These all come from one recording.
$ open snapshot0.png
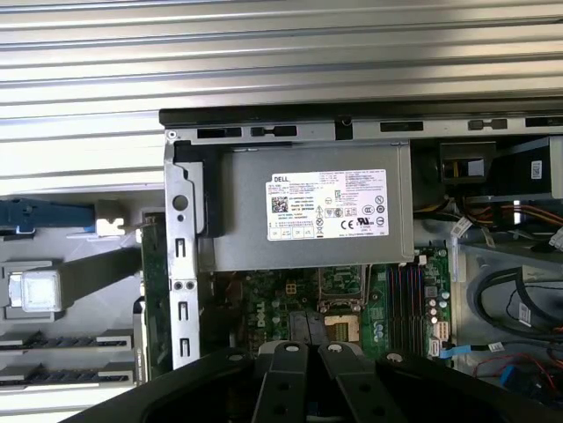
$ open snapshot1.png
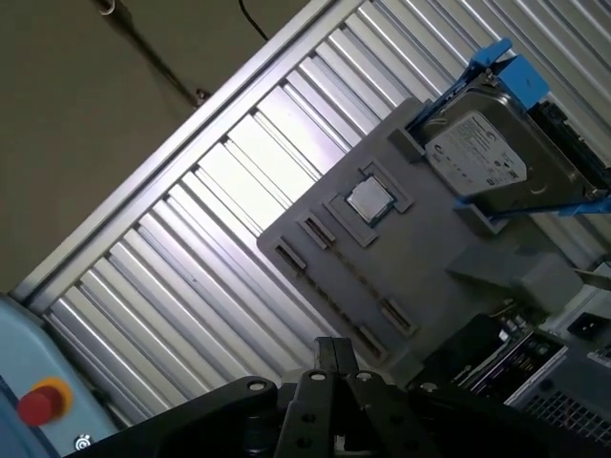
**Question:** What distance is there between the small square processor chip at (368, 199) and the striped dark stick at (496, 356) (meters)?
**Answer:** 0.16 metres

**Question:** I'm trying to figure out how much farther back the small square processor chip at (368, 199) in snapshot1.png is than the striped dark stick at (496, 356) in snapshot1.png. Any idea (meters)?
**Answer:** 0.06 metres

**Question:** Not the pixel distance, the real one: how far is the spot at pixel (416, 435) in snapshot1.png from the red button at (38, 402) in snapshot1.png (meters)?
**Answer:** 0.34 metres

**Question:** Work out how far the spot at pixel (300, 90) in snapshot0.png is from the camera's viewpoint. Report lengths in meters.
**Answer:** 0.38 metres

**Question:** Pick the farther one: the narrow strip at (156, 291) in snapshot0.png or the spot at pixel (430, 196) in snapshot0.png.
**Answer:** the spot at pixel (430, 196) in snapshot0.png

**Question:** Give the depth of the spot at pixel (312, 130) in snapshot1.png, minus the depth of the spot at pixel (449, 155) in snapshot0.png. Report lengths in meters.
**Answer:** 0.14 metres

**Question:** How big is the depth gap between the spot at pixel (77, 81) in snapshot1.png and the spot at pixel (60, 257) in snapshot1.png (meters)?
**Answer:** 0.68 metres

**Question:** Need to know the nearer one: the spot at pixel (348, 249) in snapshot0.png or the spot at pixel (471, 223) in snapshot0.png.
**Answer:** the spot at pixel (348, 249) in snapshot0.png

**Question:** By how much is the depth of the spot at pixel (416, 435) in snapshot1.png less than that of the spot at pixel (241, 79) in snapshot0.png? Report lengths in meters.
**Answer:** 0.30 metres

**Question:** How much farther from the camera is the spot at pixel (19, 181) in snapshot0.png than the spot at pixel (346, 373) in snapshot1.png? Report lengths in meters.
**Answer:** 0.25 metres

